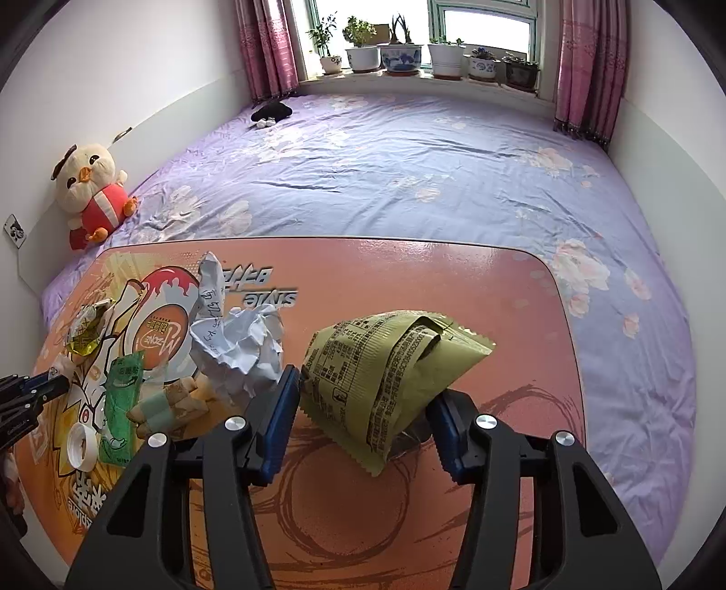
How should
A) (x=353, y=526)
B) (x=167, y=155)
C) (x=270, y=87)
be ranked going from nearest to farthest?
(x=353, y=526) < (x=167, y=155) < (x=270, y=87)

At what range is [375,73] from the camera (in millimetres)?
1195

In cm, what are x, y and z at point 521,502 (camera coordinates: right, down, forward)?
(7.5, 9.6, 8.9)

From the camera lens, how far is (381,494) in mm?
104

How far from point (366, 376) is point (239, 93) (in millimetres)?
1971

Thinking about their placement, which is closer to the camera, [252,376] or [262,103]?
[252,376]

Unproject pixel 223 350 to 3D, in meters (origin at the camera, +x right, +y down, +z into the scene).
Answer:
(-0.059, 0.022, 0.107)

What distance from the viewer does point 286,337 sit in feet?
0.538

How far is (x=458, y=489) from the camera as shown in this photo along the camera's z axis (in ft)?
0.329

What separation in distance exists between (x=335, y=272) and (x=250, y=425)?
13.3 cm

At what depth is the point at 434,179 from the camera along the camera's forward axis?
0.721m

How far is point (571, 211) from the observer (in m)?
0.601

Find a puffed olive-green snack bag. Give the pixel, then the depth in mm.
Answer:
[390,345], 93 mm

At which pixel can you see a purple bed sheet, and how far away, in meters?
[408,159], 0.805 meters

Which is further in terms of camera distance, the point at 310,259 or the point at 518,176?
the point at 518,176

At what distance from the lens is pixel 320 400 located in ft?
0.345

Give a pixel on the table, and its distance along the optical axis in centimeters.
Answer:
(453,282), 17.8 centimeters

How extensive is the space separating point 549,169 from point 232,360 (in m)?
1.065

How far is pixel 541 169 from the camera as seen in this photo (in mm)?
742

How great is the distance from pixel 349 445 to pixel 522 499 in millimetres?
89
